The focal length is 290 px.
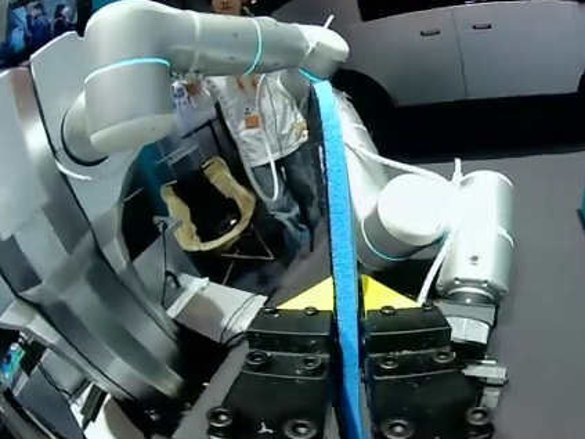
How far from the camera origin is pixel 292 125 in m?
1.248

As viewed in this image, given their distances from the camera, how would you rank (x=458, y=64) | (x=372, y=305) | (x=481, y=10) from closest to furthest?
(x=372, y=305)
(x=481, y=10)
(x=458, y=64)

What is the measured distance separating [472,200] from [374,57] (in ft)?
7.468

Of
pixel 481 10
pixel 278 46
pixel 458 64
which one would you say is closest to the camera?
pixel 278 46

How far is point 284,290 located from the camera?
23.29 inches

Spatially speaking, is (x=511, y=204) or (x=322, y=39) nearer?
(x=511, y=204)

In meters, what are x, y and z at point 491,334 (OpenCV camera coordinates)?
(0.269, 0.179, 0.326)

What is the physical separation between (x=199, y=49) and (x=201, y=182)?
74.58 inches

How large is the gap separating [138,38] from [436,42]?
7.528ft

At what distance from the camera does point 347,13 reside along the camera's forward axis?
2.017m

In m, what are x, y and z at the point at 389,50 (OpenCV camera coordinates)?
(0.760, -1.380, 2.020)

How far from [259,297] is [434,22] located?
222.2 centimetres

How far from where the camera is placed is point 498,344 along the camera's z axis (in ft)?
1.010

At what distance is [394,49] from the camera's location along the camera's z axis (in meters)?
1.990

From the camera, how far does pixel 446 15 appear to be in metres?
1.587

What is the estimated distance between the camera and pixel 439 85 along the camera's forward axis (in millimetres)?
1993

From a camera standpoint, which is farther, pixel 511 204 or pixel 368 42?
pixel 368 42

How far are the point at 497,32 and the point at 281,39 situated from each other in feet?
6.923

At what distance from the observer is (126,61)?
0.262 m

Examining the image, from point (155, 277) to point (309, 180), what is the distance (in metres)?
0.793

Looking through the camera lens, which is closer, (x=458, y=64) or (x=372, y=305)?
(x=372, y=305)

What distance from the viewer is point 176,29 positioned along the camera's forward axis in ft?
0.963

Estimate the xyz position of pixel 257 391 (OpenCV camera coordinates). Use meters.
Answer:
(-0.011, 0.046, 0.069)
